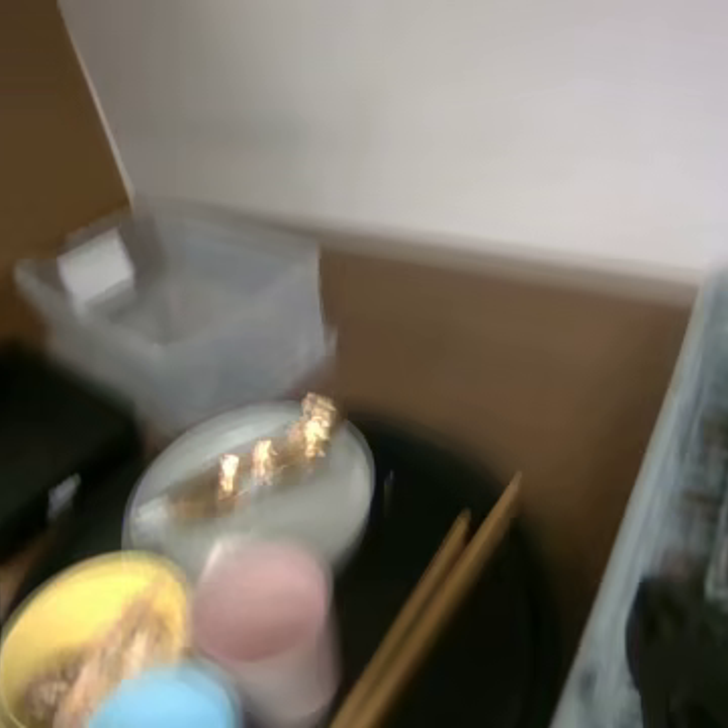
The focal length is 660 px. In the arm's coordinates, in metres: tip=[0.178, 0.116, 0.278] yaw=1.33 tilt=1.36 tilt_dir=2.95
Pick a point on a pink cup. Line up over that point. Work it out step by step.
Pink cup: pixel (263, 619)
Going straight down, the gripper lands: below the picture
Offset right in the picture ≈ -0.073 m
Offset up in the picture ≈ 0.144 m
Picture right, in the arm's axes = (cos(yaw), sin(yaw)) = (cos(1.33), sin(1.33)) = (0.238, 0.971)
Picture up, in the arm's axes = (-sin(yaw), cos(yaw)) = (-0.971, 0.238)
Move = offset right * picture right + offset up * picture up = -0.073 * (0.238, 0.971) + 0.144 * (-0.971, 0.238) = (-0.157, -0.037) m
New position = tip + move = (0.178, 0.116) + (-0.157, -0.037) = (0.021, 0.079) m
Distance to move = sqrt((-0.157)^2 + (-0.037)^2) = 0.161 m
Lined up to begin with (within 0.02 m)? 0.161 >= 0.02, so no
